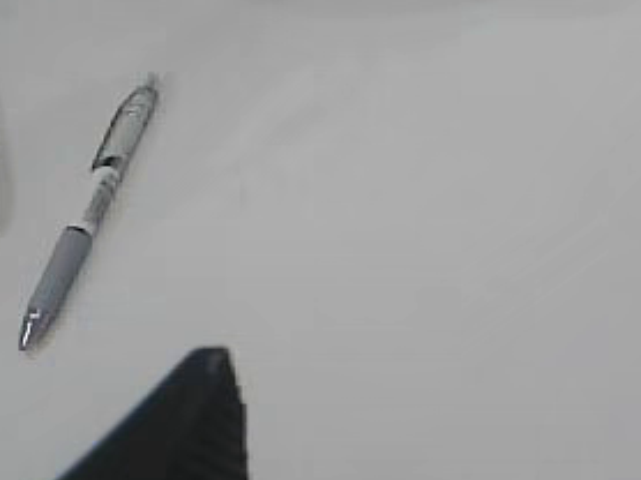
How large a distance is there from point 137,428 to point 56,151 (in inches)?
17.86

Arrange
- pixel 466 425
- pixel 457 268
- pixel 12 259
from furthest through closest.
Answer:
pixel 12 259 → pixel 457 268 → pixel 466 425

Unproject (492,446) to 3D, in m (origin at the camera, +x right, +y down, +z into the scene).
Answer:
(0.061, 0.073, 0.407)

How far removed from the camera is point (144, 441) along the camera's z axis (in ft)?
0.33

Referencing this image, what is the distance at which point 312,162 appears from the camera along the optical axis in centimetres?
50.5

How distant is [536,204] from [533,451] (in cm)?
11.1

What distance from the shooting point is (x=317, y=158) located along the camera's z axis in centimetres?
50.6

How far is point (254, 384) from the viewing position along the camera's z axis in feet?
1.45

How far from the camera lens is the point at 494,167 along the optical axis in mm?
483

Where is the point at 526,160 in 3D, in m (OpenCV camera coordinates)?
(0.089, -0.034, 0.481)

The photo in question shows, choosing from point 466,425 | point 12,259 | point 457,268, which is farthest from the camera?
point 12,259

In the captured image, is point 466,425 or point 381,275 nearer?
point 466,425

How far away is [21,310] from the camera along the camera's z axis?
1.600ft

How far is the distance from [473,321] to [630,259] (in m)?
0.07

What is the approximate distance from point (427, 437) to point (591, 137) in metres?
0.15

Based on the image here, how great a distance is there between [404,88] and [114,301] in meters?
0.16

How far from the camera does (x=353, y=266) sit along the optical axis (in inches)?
18.37

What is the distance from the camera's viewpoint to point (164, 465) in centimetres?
9.5

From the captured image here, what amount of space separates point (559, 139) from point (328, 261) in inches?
4.48

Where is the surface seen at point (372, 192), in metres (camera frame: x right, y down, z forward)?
(0.022, -0.020, 0.488)

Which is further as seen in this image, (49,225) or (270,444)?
(49,225)

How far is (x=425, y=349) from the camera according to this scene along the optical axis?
43.6cm

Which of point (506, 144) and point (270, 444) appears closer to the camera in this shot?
point (270, 444)
